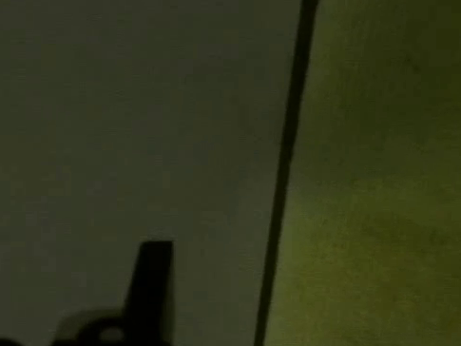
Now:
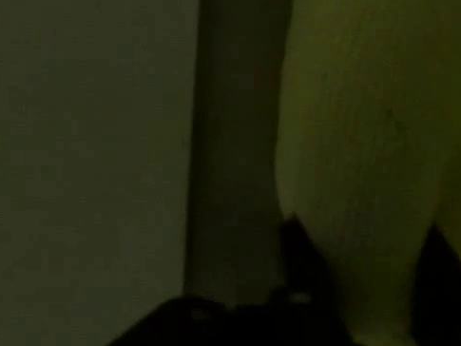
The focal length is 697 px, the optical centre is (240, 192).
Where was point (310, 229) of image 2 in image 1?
moved
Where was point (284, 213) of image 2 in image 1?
moved
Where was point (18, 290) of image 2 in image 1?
[158, 160]
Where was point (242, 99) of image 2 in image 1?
[342, 17]
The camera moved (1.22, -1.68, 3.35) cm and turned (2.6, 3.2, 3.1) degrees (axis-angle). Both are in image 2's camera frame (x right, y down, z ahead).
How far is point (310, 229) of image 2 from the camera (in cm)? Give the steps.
Same point in image 1: it moved, so can't triangulate
Depth by eye ≈ 14.1 cm
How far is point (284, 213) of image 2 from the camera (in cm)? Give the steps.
Same point in image 1: it moved, so can't triangulate
Depth by eye ≈ 14.2 cm
